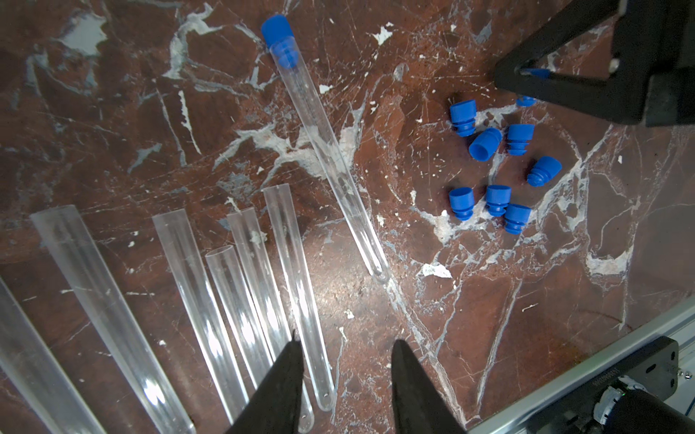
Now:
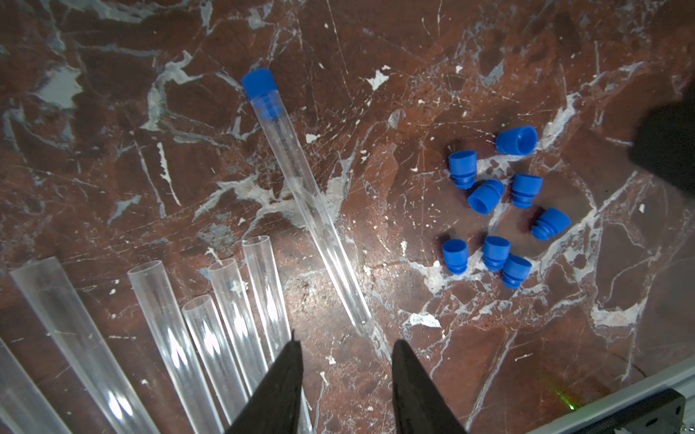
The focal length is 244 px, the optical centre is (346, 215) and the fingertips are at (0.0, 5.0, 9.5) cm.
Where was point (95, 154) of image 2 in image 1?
[118, 101]
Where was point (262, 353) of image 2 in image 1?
[282, 307]
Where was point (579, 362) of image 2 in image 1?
[579, 312]
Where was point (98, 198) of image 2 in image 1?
[119, 145]
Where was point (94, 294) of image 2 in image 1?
[112, 247]
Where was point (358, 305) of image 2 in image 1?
[374, 255]
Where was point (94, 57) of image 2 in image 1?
[119, 6]
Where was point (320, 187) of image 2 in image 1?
[335, 135]
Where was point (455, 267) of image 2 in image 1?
[462, 212]
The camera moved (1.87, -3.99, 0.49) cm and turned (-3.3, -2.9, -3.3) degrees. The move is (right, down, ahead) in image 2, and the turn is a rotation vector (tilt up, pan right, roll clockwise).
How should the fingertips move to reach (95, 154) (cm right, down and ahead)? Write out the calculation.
In image 1: (118, 101)
Lens distortion: small
With the camera's turn undone = (118, 101) rotated by (3.3, 2.9, 3.3) degrees = (141, 76)
Disparity in y = 76 - 154 = -78 px
Pixels from centre = 76 - 215 = -139 px
Depth = (focal length * move down - pixels from centre * move ahead) / disparity = (244 * (-3.99) - (-139) * 0.49) / (-78) = (-973.56 - (-68.11)) / (-78) = -905.45 / (-78) = 11.6 cm
Right of the camera ≈ -12.0 cm
Down from the camera ≈ -2.7 cm
From the fingertips = (right, down, depth) - fingertips = (-12.0, -2.7, 11.6) - (0.0, 5.0, 9.5) = (-12.0, -7.7, 2.1) cm
Is that point where the fingertips would close? no
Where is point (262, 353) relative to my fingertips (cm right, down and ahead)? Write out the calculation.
In image 1: (282, 307)
Lens distortion: small
With the camera's turn undone = (282, 307) rotated by (3.3, 2.9, 3.3) degrees = (292, 287)
Disparity in y = 287 - 353 = -66 px
Pixels from centre = 287 - 215 = 72 px
Depth = (focal length * move down - pixels from centre * move ahead) / disparity = (244 * (-3.99) - 72 * 0.49) / (-66) = (-973.56 - 35.28) / (-66) = -1008.84 / (-66) = 15.3 cm
Right of the camera ≈ -5.2 cm
Down from the camera ≈ 8.1 cm
From the fingertips = (right, down, depth) - fingertips = (-5.2, 8.1, 15.3) - (0.0, 5.0, 9.5) = (-5.2, 3.1, 5.8) cm
Is that point where the fingertips would close? no
